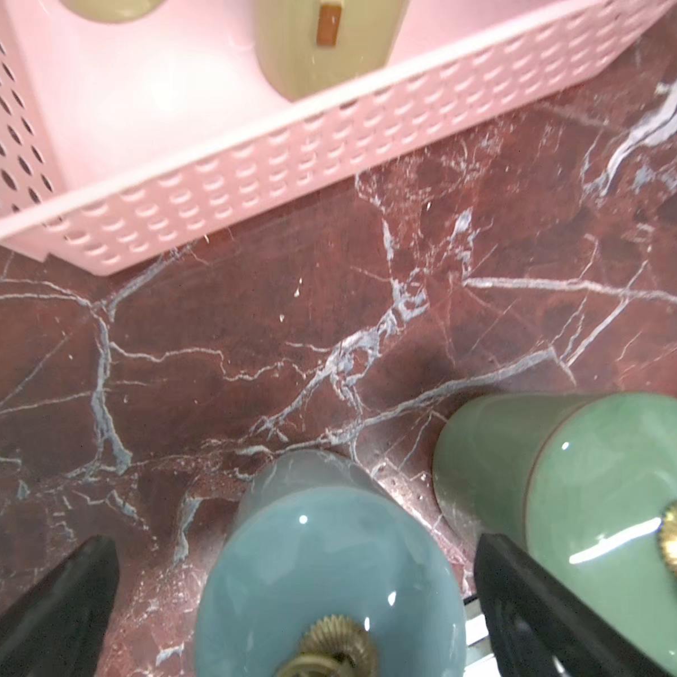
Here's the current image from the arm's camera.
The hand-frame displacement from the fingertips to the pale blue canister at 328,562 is 9mm right, 11mm down and 4mm forward.
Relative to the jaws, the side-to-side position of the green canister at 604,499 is 92mm right.
